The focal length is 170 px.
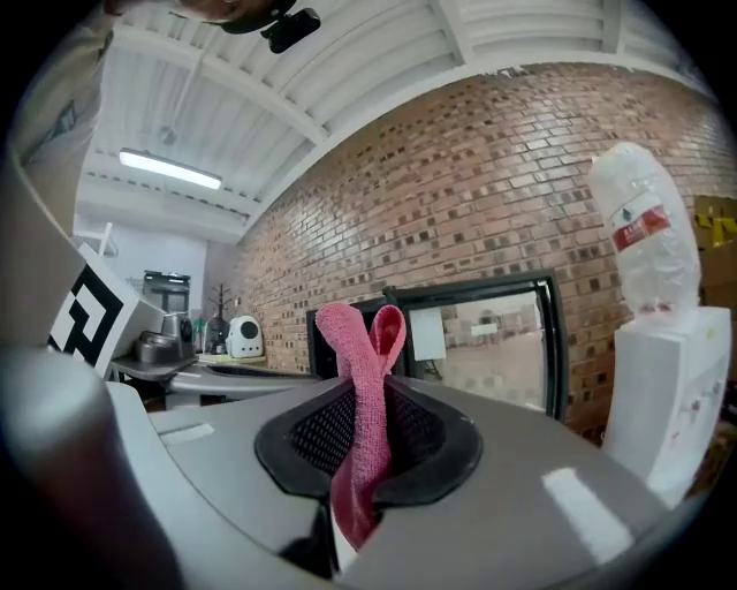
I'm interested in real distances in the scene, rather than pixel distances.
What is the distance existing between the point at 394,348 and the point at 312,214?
1.42m

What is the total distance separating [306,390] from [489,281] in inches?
14.23

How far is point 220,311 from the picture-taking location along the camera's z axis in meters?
2.22

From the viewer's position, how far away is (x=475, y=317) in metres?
0.33

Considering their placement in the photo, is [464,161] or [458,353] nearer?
[458,353]

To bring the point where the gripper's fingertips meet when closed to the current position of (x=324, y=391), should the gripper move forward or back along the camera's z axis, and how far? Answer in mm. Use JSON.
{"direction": "back", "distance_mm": 28}

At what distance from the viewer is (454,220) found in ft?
2.29

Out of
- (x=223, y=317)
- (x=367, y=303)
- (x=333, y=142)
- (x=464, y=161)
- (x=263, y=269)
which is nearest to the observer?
(x=367, y=303)

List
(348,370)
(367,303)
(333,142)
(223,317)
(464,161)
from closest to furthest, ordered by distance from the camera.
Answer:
(348,370), (367,303), (464,161), (333,142), (223,317)

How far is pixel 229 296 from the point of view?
2.44 m

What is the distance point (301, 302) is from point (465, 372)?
1.19 meters

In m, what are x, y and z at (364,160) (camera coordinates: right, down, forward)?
(-0.042, -0.898, 1.028)

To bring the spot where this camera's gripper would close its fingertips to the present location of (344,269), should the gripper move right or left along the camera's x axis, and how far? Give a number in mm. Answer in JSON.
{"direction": "left", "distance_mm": 148}

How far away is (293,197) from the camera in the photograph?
150.9 centimetres

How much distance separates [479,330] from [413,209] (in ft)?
2.27

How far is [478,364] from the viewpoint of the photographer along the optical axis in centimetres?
32.2

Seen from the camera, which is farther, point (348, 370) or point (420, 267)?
point (420, 267)

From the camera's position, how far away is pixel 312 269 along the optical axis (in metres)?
1.21

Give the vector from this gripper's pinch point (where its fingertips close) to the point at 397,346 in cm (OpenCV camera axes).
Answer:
(2.5, -1.6, 0.7)

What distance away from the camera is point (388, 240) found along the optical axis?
880mm

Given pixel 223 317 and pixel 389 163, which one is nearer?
pixel 389 163

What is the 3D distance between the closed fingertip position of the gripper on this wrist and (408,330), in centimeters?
26.7

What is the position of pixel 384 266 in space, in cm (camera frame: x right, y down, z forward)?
(6.9, -12.9, 88.1)

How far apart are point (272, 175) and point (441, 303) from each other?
258.9cm

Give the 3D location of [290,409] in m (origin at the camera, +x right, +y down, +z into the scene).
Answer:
(-0.032, 0.047, 0.059)

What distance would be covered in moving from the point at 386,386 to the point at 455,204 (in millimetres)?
841

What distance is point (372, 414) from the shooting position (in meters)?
0.09
